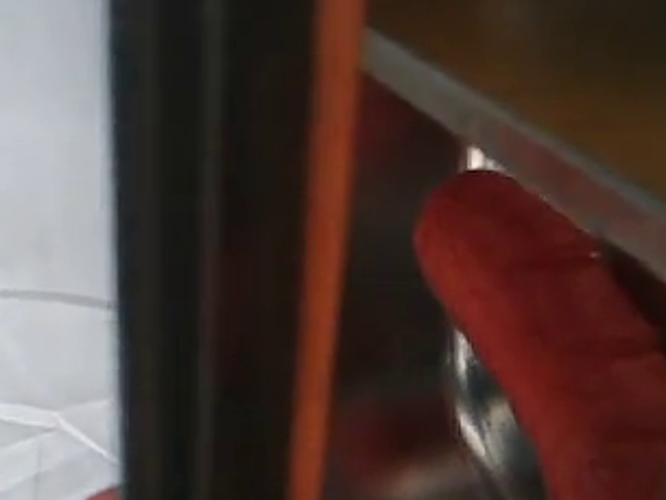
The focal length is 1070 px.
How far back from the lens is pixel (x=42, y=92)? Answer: Around 521 mm.
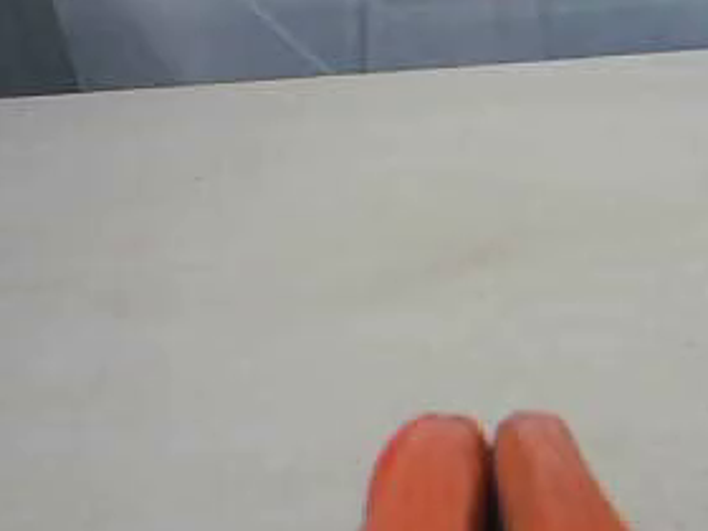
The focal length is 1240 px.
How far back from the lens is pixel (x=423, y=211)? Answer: Around 529 mm.
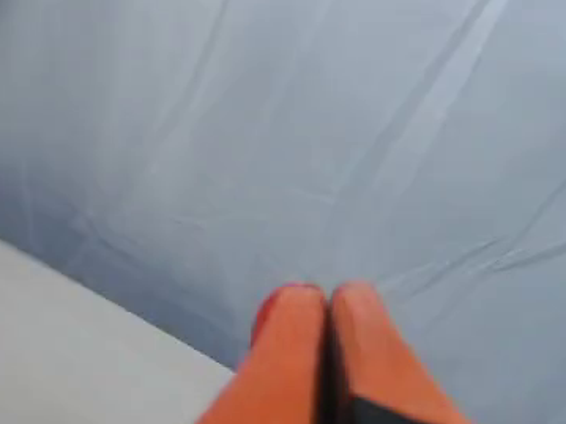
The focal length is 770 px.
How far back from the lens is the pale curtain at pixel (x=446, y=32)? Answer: Around 669 mm.
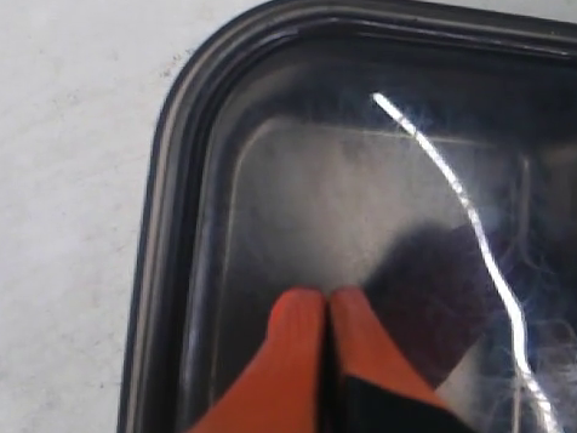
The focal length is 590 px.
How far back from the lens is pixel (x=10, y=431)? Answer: Around 164 mm.
